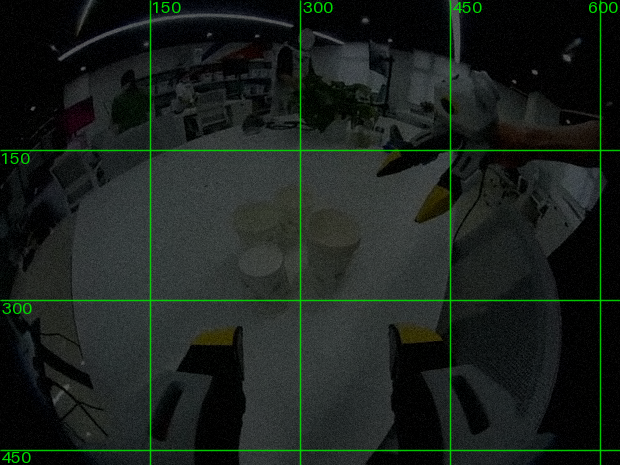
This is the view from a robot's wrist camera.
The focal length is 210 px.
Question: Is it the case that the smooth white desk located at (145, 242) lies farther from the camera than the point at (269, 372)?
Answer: yes

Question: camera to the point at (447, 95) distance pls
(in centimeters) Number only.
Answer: 15.5

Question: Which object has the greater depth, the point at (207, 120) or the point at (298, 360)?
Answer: point at (207, 120)

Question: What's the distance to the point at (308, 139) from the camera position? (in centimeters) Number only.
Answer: 85.4

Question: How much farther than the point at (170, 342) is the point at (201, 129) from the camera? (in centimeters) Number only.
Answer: 212.7

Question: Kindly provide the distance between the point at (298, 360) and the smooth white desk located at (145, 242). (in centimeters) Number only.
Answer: 40.2

